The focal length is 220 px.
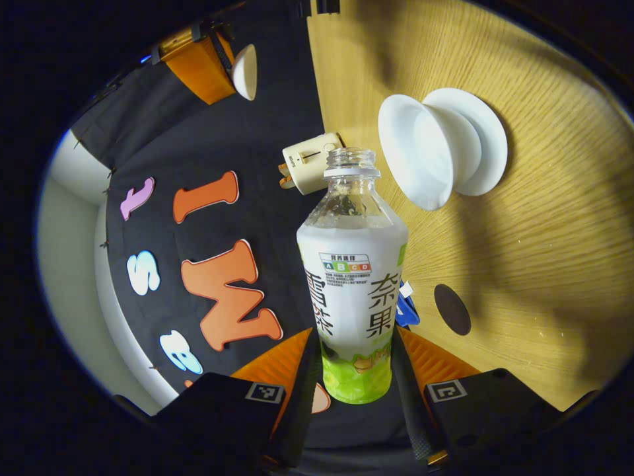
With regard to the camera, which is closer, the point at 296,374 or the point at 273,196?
the point at 296,374

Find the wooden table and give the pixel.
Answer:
[557,231]

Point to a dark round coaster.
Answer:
[453, 310]

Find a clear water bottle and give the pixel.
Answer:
(352,264)

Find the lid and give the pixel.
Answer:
[246, 71]

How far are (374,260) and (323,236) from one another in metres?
0.024

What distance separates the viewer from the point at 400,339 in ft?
0.367

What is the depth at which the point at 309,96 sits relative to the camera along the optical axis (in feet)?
2.075

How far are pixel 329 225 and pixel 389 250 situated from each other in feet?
0.093

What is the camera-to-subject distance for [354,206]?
0.092 meters

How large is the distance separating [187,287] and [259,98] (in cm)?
81.1

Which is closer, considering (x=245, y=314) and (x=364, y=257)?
(x=364, y=257)

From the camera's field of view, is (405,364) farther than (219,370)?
No

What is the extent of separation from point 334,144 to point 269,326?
0.602m

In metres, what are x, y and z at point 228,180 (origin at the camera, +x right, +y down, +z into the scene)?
(-0.318, -0.226, 0.673)

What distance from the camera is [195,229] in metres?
0.652

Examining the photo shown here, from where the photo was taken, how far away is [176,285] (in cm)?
61.2

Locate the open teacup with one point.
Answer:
(424,153)

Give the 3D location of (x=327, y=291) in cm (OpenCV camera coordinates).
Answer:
(0.5, 2.8, 9.5)

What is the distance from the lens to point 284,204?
2.222ft

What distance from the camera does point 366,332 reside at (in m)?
0.098

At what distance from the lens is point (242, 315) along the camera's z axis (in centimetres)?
61.3
